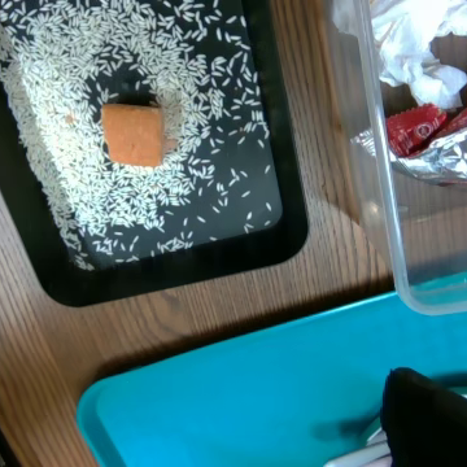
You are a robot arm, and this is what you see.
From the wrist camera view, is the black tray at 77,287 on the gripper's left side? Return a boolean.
true
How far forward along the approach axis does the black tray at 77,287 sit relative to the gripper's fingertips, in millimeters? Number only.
195
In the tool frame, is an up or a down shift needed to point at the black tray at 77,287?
down
